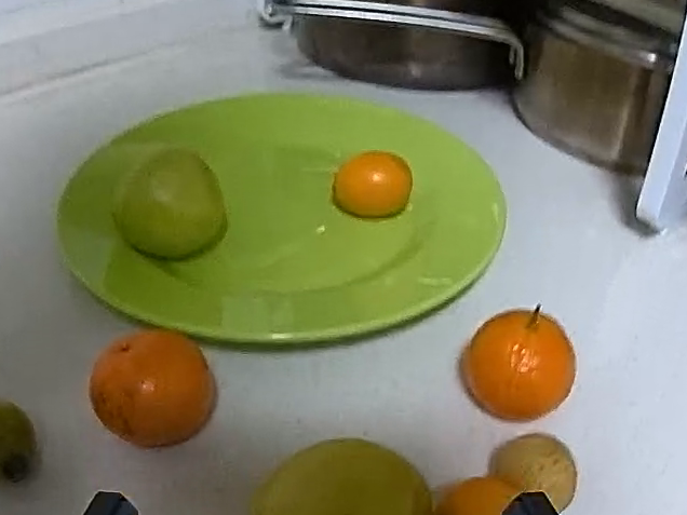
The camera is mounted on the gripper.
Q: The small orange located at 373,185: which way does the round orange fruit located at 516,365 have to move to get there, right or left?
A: left
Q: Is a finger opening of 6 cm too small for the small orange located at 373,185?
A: no
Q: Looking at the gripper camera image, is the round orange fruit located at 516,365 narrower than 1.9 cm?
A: no
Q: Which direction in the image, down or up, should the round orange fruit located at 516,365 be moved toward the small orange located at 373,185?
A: up
